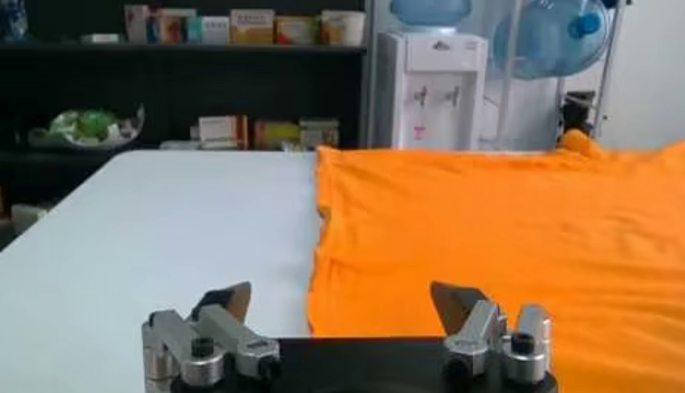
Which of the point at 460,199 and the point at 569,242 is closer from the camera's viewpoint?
the point at 569,242

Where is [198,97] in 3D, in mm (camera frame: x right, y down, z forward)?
(-553, -376, 1815)

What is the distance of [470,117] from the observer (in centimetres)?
160.0

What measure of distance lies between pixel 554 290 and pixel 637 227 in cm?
15.7

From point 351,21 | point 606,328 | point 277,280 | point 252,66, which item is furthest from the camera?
point 252,66

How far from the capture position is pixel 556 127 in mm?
2004

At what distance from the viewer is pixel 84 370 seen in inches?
10.33

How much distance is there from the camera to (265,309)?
320 mm

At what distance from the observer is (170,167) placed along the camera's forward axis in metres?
0.572

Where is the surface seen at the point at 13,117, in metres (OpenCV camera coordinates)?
(-1.236, -0.297, 1.746)

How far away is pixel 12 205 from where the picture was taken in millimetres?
1909

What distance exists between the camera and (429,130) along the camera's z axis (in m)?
1.619

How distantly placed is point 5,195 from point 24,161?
47.7 cm

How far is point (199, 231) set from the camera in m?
0.419

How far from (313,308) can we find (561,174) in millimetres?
395

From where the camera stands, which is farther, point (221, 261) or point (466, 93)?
point (466, 93)

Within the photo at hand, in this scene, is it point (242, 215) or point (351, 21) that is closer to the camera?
point (242, 215)

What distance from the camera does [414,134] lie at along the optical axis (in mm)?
1615

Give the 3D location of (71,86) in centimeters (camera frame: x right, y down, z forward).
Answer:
(-102.4, -41.6, 176.3)

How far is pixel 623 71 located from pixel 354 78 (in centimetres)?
112.0

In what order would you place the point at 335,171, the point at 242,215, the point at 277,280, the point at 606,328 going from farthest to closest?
the point at 335,171
the point at 242,215
the point at 277,280
the point at 606,328

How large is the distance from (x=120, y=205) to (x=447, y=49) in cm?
124.2

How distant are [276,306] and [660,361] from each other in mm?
228
